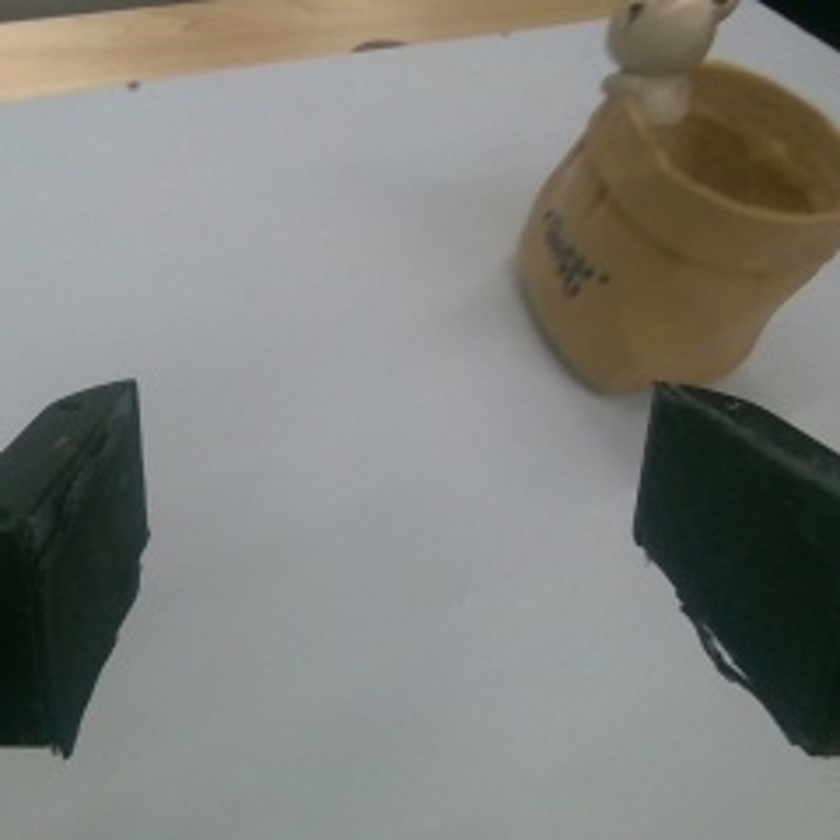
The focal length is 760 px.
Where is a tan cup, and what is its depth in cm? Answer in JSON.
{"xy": [694, 239], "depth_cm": 19.7}
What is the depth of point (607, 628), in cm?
19.8
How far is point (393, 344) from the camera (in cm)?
25.0
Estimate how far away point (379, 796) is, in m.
0.165
